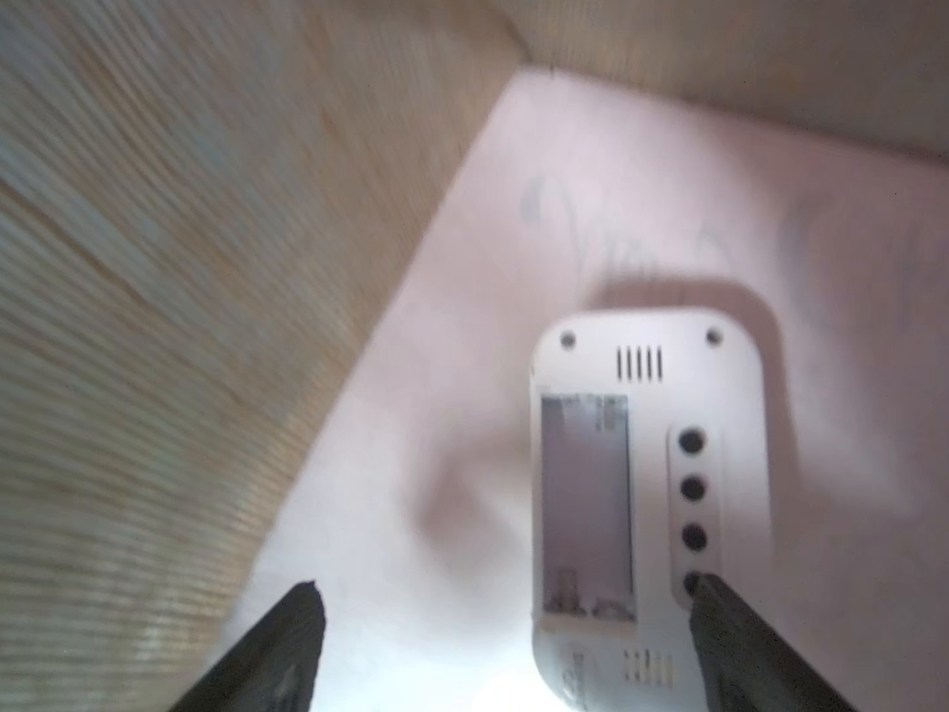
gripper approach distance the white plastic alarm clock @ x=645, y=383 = 39 mm
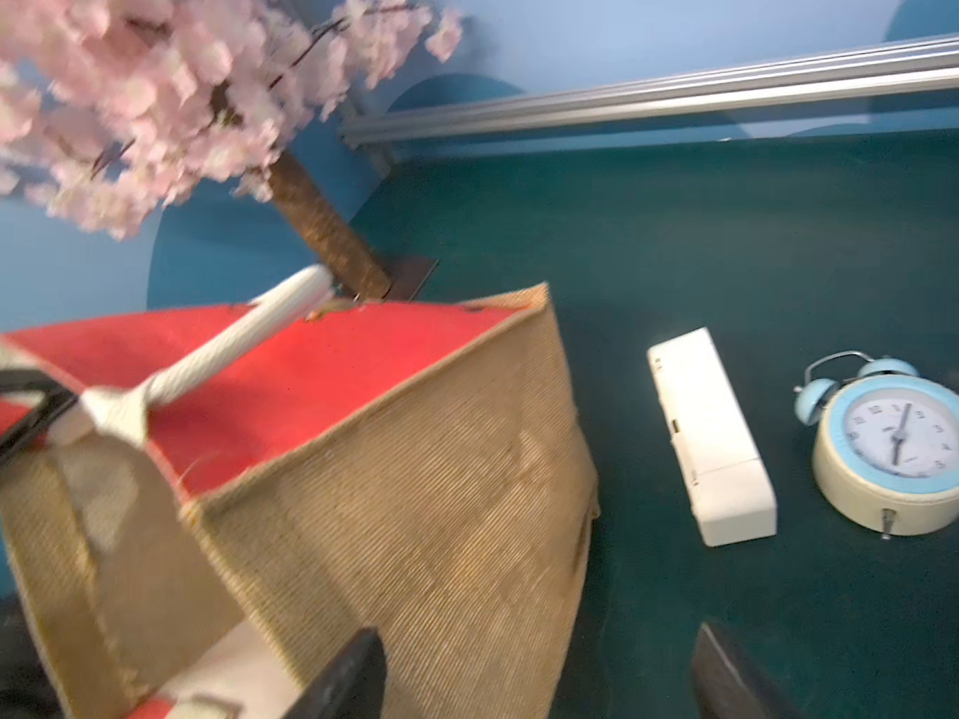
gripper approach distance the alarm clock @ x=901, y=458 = 181 mm
